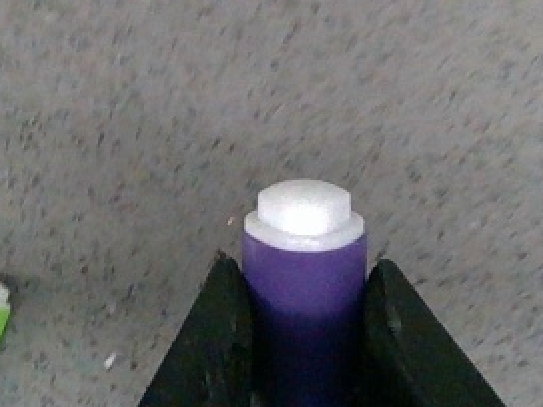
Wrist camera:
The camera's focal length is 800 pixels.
**Please tell me the depth of pixel (x=390, y=136) as seen from the camera.**
around 26.4 cm

**Please tell me the depth of pixel (x=282, y=196) as seen from the camera.**
around 9.5 cm

**At what distance from the camera does pixel (x=186, y=392) appear?**
around 7.6 cm

**Would you say pixel (x=452, y=314) lies more than 10 cm from where the camera is? Write 1 for yes and 0 for no.**
1

**How far are pixel (x=452, y=314) and pixel (x=186, y=392) from each other?**
around 19.5 cm

**How far does the camera sit from pixel (x=276, y=288)?**
around 9.1 cm

**Is the camera more than 30 cm away from pixel (x=32, y=356)? Write 1 for yes and 0 for no.**
0

**Camera distance of pixel (x=132, y=106)?**
around 25.1 cm

